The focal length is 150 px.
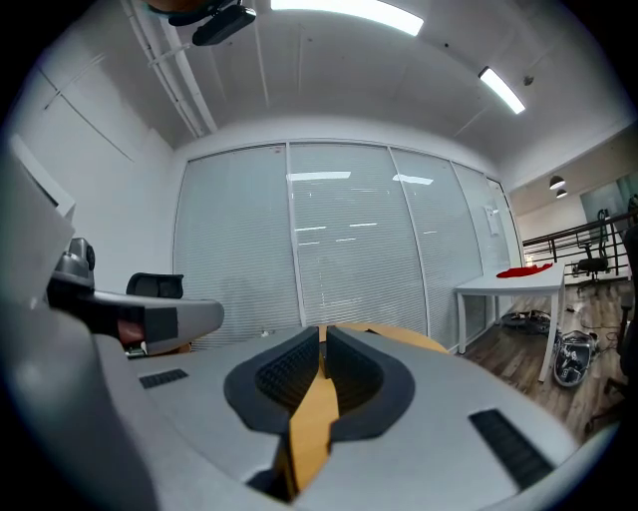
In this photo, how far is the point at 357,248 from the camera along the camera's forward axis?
1.144 meters

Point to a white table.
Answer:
(504, 284)

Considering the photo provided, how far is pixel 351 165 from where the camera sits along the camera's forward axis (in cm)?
126.9

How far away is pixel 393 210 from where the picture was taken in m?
1.243

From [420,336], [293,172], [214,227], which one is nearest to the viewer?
[420,336]

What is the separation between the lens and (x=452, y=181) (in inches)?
57.22

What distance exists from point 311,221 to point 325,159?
0.636m

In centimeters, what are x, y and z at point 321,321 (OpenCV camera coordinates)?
(0.3, 48.0, 102.7)

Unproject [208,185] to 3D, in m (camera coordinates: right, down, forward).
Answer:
(-0.992, -0.615, 1.085)

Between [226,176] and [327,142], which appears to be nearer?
[226,176]

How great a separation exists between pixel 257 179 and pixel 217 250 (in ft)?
2.178

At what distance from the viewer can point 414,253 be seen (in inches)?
47.29

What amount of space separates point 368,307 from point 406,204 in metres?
1.004

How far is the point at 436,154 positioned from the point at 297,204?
1.976 metres

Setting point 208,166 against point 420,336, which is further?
point 208,166

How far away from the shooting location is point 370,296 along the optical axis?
1.095m

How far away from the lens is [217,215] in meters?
1.057

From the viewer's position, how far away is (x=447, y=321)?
1149 mm
